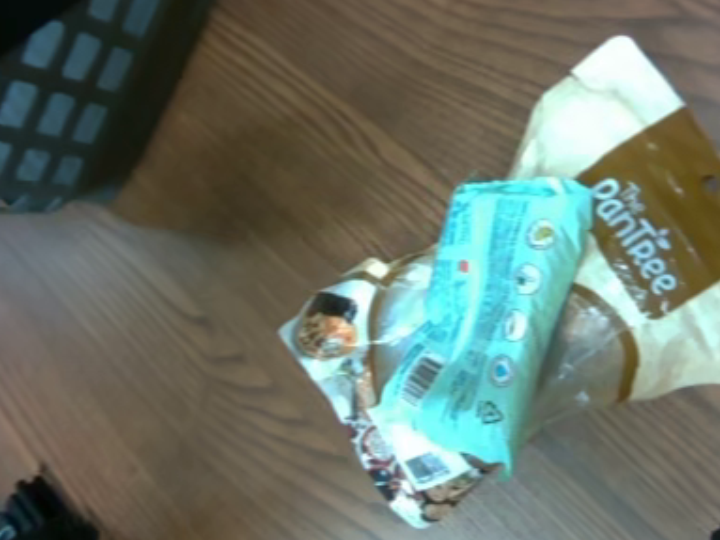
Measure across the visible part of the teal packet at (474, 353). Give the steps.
Physical size ~ 15.7 cm
Opposite edges: (422, 487), (544, 179)
Size in pixels = sqrt((544 - 422)**2 + (487 - 179)**2) = 331 px
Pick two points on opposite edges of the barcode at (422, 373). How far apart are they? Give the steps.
Physical size ~ 2.6 cm
Opposite edges: (405, 404), (434, 355)
Size in pixels = sqrt((434 - 405)**2 + (404 - 355)**2) = 57 px
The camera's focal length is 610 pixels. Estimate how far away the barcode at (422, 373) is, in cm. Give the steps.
Depth = focal length * physical size / size in pixels = 610 * 2.6 / 57 = 27.8 cm
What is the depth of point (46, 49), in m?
0.32
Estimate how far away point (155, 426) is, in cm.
42.0
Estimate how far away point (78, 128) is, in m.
0.37
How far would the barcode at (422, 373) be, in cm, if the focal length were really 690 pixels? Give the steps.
Depth = focal length * physical size / size in pixels = 690 * 2.6 / 57 = 31.5 cm
